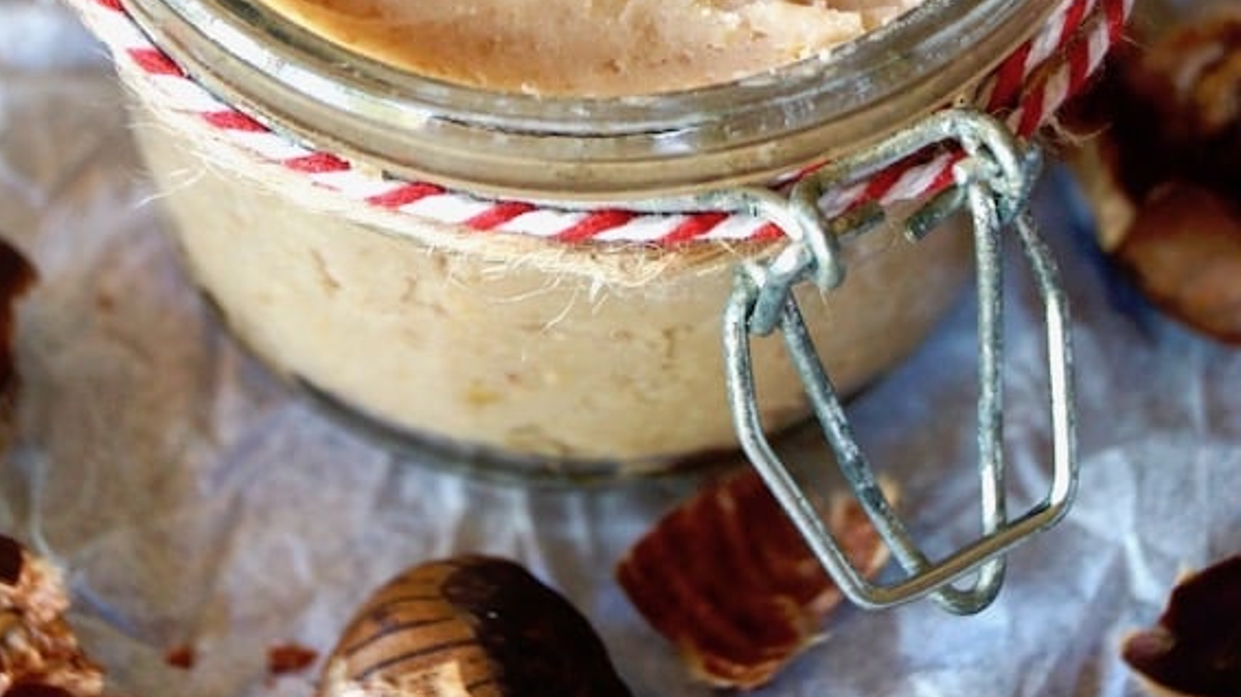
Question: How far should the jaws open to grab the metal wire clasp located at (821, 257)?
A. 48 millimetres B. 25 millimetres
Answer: B

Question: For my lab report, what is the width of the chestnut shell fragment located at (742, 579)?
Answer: 17 millimetres

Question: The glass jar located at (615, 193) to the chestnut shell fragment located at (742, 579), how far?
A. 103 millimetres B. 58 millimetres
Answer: B

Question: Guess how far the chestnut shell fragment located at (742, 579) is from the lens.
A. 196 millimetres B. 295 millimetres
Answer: B

